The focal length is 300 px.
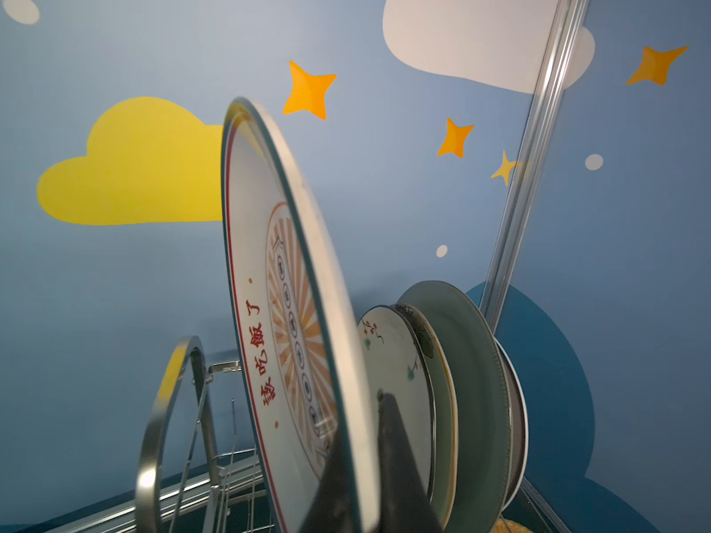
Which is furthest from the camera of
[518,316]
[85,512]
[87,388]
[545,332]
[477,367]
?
[518,316]

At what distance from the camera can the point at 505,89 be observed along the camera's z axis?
479 mm

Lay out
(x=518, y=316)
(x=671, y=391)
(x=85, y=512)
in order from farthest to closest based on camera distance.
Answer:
1. (x=518, y=316)
2. (x=85, y=512)
3. (x=671, y=391)

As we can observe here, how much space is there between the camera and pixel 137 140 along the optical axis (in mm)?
311

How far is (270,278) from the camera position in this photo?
18.1cm

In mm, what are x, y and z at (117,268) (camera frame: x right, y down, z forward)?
(-285, 0, 362)

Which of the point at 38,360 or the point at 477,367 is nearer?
the point at 477,367

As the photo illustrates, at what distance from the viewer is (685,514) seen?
1.485 feet

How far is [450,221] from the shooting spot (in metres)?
0.554

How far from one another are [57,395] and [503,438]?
52.6 cm

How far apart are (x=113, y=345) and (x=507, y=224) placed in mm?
688

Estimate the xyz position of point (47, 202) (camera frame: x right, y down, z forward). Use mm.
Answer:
(-315, -62, 305)

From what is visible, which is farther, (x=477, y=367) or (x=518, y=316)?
(x=518, y=316)

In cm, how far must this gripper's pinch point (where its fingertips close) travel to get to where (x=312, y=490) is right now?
10.3

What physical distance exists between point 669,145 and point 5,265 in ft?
2.691

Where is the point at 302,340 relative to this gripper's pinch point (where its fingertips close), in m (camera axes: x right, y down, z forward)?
(-0.027, -0.008, 0.061)

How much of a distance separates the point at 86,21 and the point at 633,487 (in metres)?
0.916

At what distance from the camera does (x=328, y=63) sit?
13.94 inches

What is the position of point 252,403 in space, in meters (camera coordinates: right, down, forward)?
(-0.073, 0.090, 0.219)

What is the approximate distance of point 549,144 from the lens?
0.534 meters

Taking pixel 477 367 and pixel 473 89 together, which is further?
pixel 473 89

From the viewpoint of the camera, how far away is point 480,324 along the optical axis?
25.9cm

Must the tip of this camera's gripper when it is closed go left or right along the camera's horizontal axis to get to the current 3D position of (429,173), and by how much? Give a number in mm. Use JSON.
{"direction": "right", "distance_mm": 123}

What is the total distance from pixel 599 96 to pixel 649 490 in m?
0.586

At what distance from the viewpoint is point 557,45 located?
0.469 metres

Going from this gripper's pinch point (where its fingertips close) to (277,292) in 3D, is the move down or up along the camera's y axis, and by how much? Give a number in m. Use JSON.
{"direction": "up", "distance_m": 0.030}

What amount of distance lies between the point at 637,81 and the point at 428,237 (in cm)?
36.8
